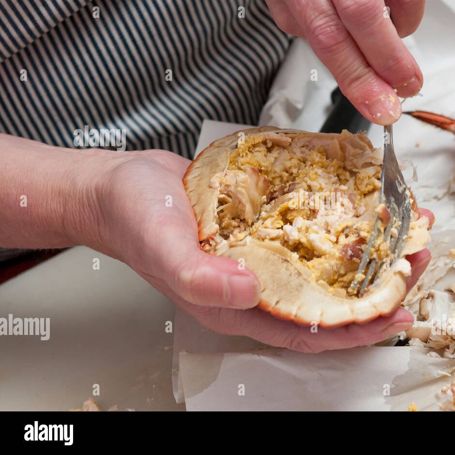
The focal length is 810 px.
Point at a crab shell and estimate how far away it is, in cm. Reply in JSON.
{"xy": [283, 262], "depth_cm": 41.7}
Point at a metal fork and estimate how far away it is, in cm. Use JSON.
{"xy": [398, 216], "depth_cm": 43.8}
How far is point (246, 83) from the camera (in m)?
0.641
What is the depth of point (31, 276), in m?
0.584
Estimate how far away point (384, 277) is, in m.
0.422
